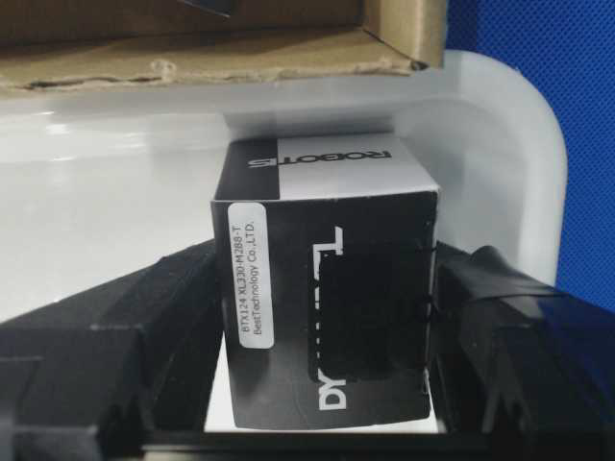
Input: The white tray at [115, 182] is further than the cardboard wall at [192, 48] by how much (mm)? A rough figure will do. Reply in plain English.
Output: The range offset of the white tray at [115, 182] beyond the cardboard wall at [192, 48] is 41 mm.
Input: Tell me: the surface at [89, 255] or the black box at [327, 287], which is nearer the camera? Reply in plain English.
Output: In the comparison between the surface at [89, 255] and the black box at [327, 287], the closer to the camera is the black box at [327, 287].
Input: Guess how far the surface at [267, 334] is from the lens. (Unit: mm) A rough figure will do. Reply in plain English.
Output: The depth of the surface at [267, 334] is 126 mm.
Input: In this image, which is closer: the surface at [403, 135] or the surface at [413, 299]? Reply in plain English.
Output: Between the surface at [403, 135] and the surface at [413, 299], the one more in the foreground is the surface at [413, 299].
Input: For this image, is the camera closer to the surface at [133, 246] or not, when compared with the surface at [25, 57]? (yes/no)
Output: No.
